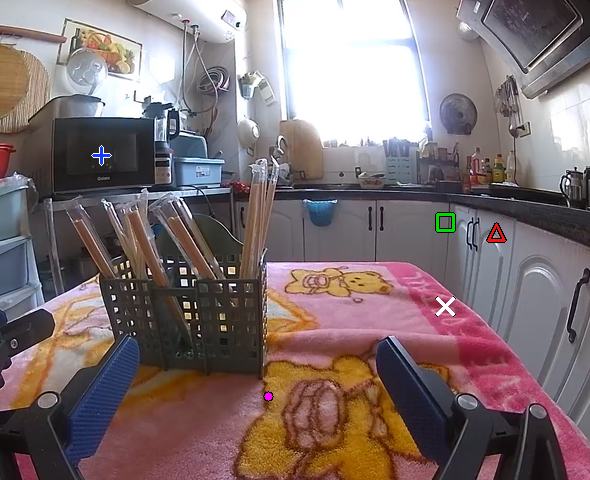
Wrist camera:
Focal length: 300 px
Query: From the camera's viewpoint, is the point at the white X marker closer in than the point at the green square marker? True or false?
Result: True
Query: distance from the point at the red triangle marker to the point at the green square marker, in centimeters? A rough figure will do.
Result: 67 centimetres
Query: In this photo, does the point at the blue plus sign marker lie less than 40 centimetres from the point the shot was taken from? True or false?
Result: False
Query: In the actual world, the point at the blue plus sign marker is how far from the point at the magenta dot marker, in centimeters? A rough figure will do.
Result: 95 centimetres
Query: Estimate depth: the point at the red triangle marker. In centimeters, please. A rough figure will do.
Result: 78 centimetres
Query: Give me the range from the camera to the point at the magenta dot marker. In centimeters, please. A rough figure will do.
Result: 25 centimetres
